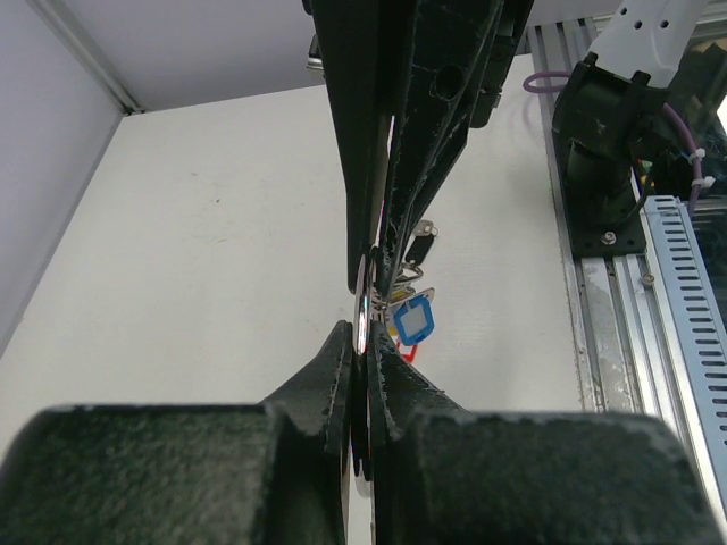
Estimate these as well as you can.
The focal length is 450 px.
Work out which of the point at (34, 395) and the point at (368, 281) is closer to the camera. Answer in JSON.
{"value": "point at (368, 281)"}
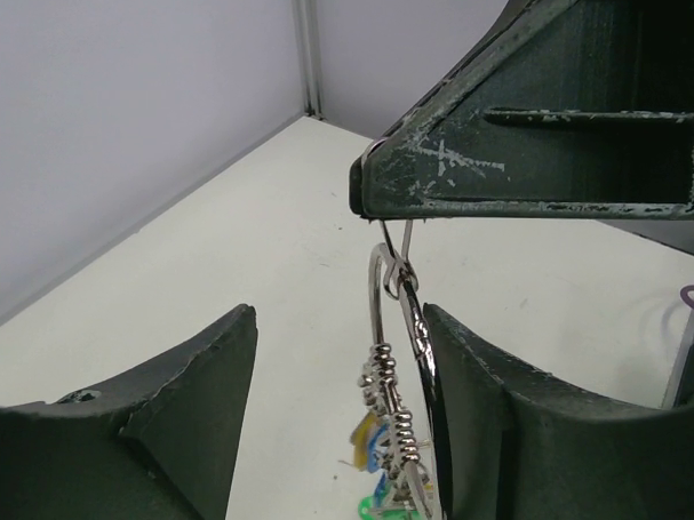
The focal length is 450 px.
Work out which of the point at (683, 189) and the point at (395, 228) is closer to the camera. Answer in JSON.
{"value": "point at (683, 189)"}
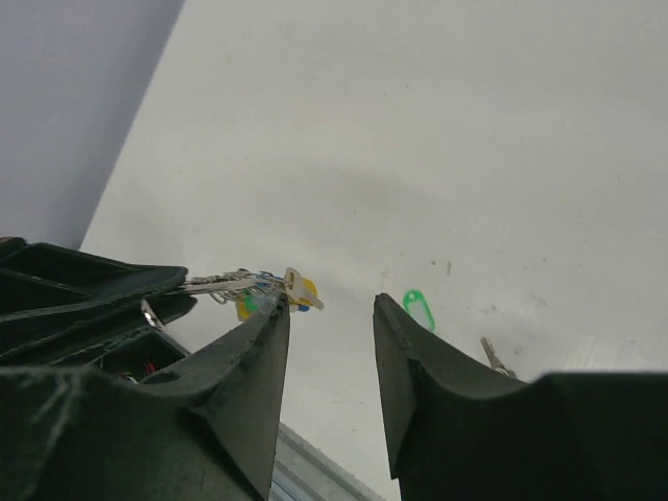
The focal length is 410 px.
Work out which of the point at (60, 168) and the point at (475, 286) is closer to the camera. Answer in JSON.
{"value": "point at (475, 286)"}
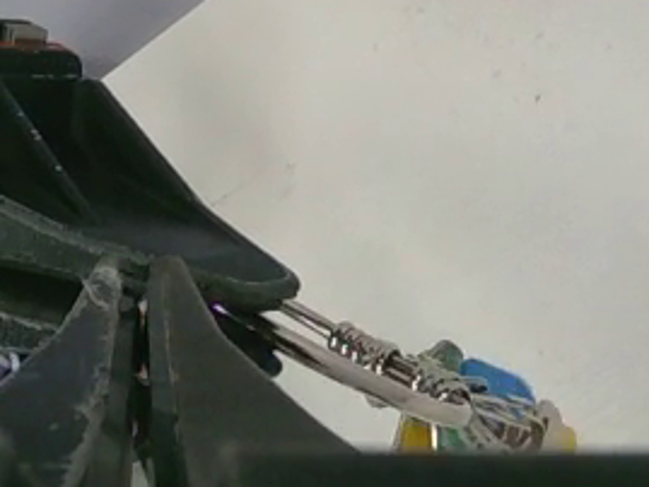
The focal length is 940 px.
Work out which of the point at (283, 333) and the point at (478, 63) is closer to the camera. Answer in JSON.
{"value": "point at (283, 333)"}
